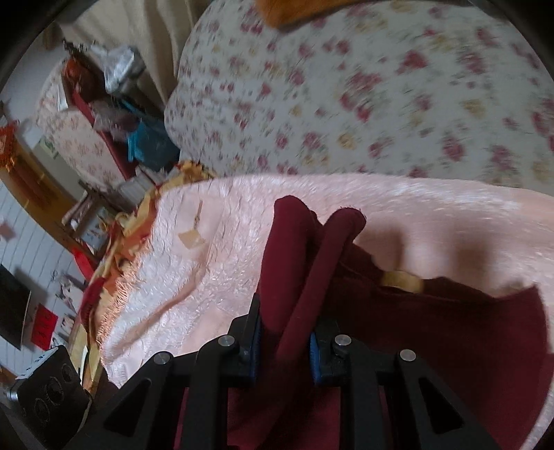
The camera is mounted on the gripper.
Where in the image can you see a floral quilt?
380,103

